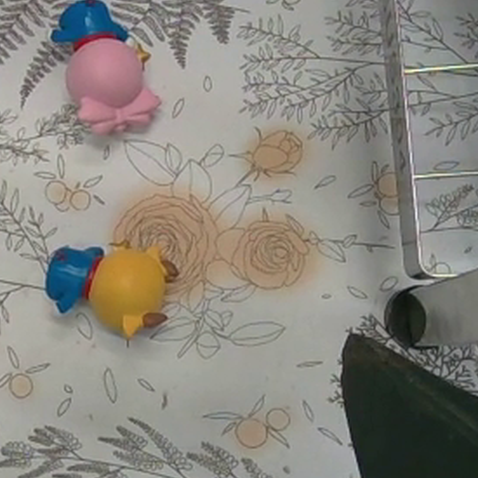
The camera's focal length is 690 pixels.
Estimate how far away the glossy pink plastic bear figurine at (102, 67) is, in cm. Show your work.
True size ≈ 5.1 cm
Edges: (76, 4), (127, 128)
Size in the image = sqrt((127 - 76)^2 + (128 - 4)^2) = 134 px
Depth = focal length * true size / size in the image = 690 * 5.1 / 134 = 26.3 cm
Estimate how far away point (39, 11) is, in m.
0.28
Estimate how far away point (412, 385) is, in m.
0.11
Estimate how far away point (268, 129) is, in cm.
26.6
